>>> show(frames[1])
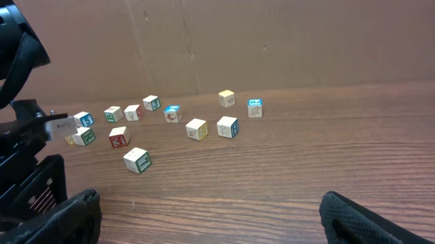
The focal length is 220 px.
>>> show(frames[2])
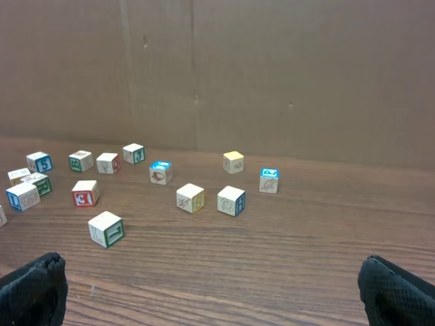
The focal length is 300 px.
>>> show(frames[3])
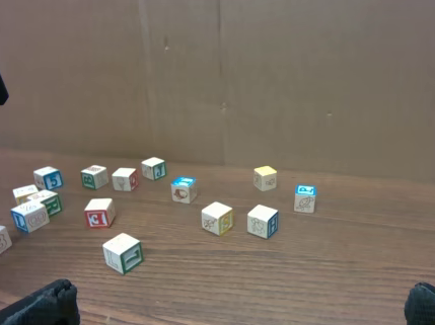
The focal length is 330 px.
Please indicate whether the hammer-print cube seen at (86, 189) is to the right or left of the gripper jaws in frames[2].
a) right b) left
b
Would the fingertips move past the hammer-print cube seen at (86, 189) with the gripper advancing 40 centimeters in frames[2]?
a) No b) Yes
b
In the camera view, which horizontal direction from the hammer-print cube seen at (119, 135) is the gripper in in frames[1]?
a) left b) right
b
